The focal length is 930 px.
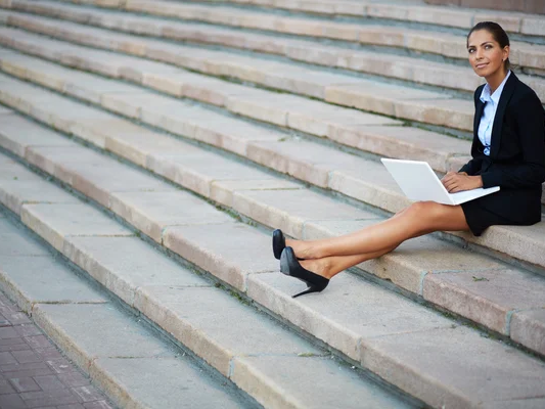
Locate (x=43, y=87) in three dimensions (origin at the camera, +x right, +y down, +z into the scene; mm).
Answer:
(-2499, -1277, 10161)

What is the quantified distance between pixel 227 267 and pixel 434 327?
1325mm

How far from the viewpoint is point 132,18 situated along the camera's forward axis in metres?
11.5

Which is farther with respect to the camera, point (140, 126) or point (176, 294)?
point (140, 126)

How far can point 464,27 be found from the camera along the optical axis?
7.83 meters

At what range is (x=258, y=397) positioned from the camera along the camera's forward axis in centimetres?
391

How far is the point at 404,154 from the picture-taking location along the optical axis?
5.91 m

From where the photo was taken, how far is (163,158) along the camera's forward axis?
22.6ft

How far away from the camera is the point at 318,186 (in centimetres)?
599

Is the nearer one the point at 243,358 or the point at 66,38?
the point at 243,358

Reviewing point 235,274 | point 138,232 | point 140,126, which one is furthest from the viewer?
point 140,126

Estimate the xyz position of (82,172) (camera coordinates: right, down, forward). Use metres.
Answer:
(-1.44, -0.24, 7.05)

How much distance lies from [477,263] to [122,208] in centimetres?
267

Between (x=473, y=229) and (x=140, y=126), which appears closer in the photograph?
(x=473, y=229)

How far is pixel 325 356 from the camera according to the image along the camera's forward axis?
164 inches

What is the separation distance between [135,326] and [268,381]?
1295 mm

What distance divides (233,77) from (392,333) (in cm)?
512

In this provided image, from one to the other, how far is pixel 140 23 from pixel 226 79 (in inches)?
109

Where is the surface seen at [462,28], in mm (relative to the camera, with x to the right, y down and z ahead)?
(1610, -1493, 7867)

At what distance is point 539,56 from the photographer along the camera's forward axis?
649cm

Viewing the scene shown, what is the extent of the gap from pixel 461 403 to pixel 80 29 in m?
9.69

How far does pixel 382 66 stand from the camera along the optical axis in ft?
25.0

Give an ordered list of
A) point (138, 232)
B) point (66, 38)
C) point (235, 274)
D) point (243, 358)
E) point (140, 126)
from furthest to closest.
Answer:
point (66, 38)
point (140, 126)
point (138, 232)
point (235, 274)
point (243, 358)
